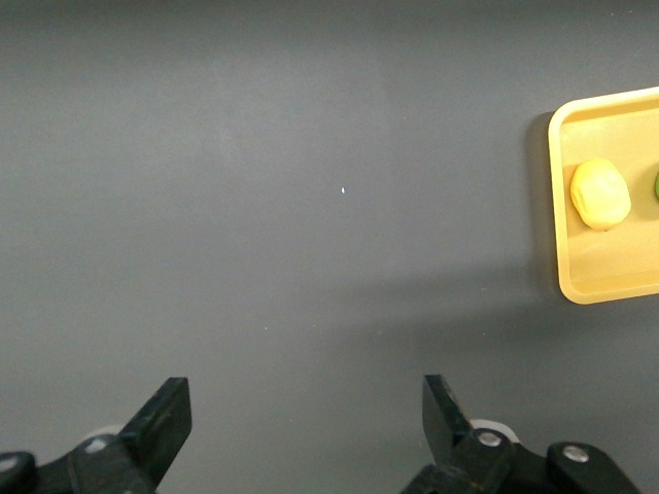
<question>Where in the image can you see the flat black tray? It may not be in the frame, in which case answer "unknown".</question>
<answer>unknown</answer>
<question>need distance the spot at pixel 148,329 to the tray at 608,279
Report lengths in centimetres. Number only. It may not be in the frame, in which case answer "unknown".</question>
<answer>64.0</answer>
